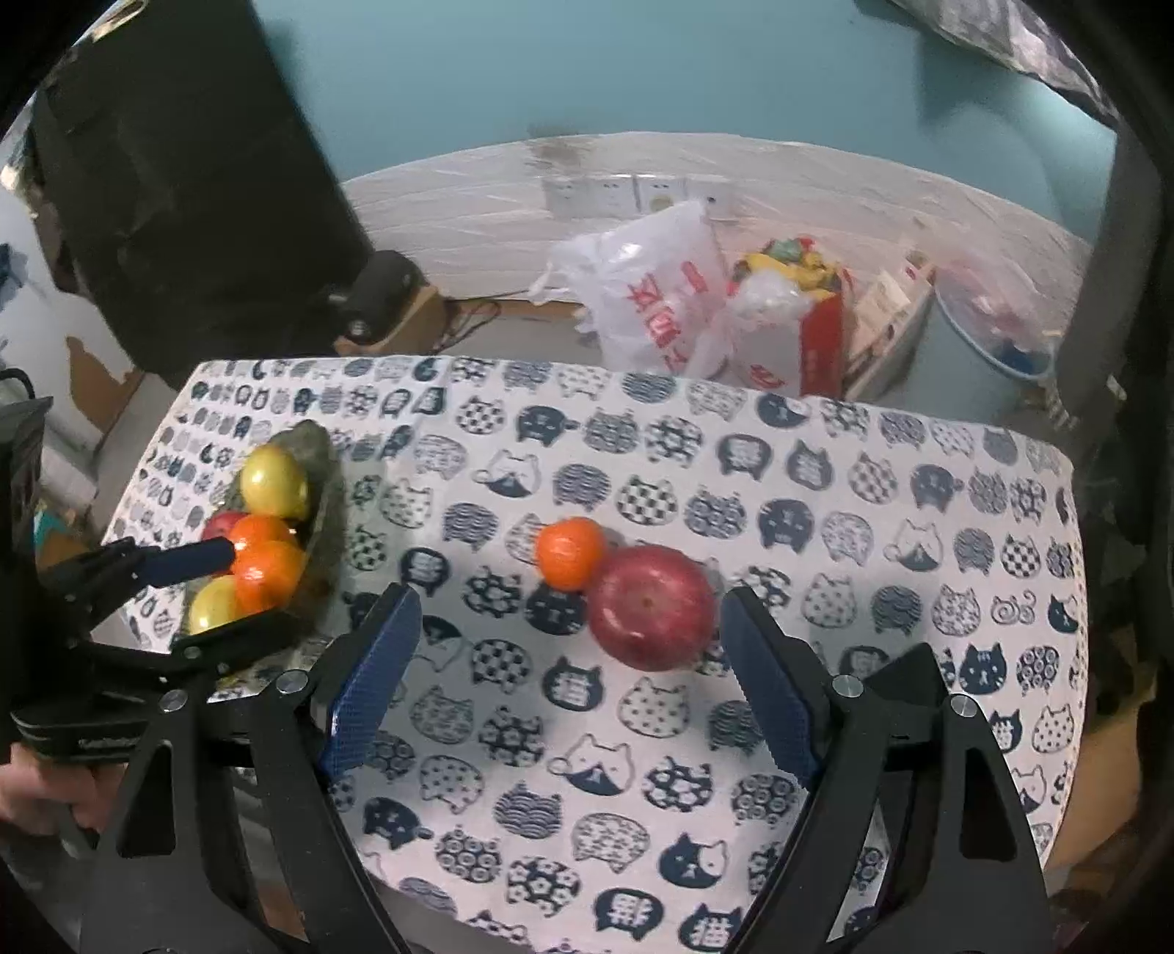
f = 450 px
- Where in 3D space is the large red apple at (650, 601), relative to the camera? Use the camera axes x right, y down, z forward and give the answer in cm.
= 4.2, 6.3, 21.9
